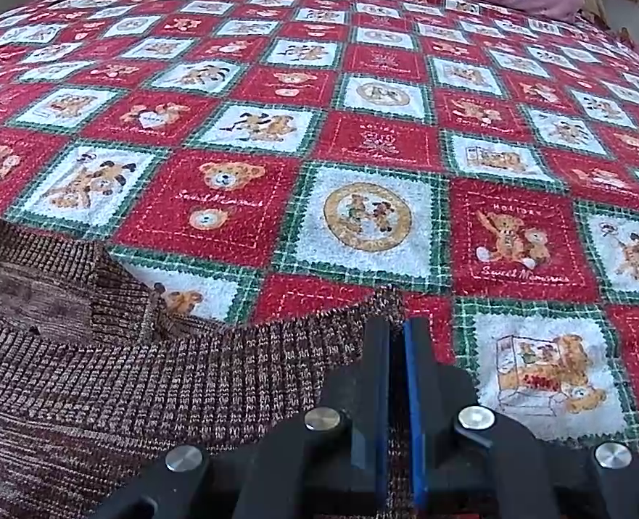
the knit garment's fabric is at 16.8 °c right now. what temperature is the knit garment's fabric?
it's at 16.8 °c.

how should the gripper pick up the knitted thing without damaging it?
pinch a thick fold of the ribbed edge gently and lift slowly so the knit doesn't snag or stretch.

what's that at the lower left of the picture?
a brown knit garment

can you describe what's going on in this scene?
a gripper with dark fingers is reaching over a brown ribbed knit garment. the garment is lying on a red, white and green patchwork-style cover printed with teddy bears, which stretches off into the background.

If I'm looking through this camera, how far away is the bed located at (386, 165)?
About 30.0 cm

